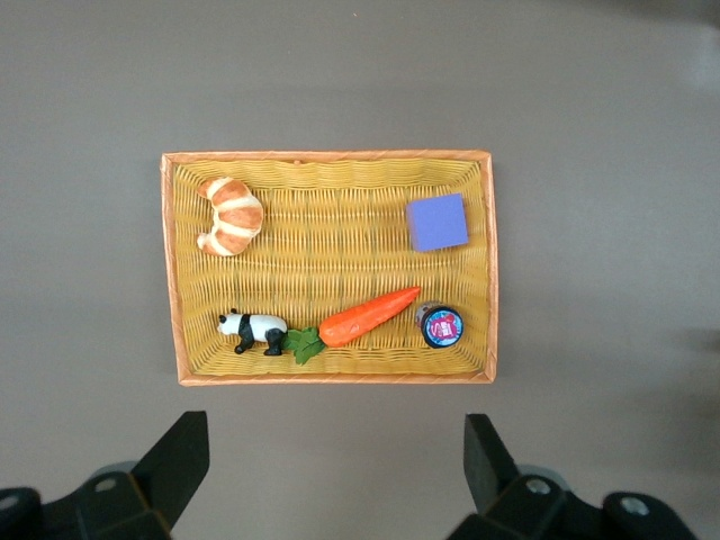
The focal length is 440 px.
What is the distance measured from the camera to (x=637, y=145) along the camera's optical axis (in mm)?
579

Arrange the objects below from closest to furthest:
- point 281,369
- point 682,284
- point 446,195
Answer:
point 446,195 < point 281,369 < point 682,284

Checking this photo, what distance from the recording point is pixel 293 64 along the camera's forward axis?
56.9 centimetres

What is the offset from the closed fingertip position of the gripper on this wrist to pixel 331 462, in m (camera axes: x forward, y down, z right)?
(0.444, 0.201, -0.035)

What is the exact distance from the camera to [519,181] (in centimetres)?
58.2

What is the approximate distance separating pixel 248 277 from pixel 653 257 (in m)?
0.55

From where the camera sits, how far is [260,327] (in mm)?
562

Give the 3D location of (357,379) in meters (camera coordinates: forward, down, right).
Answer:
(0.534, 0.128, -0.008)

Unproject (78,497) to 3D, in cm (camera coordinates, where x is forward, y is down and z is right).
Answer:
(10.3, 5.3, -6.8)

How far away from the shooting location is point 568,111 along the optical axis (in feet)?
1.89

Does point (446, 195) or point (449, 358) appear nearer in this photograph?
point (446, 195)

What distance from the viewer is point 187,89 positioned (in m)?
0.57

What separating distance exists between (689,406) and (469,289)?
1.194 feet

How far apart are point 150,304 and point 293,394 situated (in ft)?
0.76

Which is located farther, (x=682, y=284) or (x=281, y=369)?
(x=682, y=284)

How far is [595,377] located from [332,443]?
378 mm

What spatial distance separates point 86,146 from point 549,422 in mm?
734

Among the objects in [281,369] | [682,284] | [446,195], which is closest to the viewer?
[446,195]

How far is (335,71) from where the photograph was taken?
57.0 cm

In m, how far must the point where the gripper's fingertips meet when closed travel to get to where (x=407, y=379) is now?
0.38

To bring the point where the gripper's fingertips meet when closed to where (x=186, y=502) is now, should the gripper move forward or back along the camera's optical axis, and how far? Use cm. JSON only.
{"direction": "back", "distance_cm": 2.8}

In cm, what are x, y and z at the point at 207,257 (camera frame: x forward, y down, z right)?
(57.1, -2.3, -20.5)

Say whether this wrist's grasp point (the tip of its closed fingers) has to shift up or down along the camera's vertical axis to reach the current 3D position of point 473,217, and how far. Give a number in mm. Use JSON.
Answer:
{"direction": "up", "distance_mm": 134}

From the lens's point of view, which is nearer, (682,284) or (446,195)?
(446,195)

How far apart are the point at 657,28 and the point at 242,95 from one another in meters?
0.55

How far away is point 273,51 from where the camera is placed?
568mm

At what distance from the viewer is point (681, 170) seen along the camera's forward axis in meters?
0.58
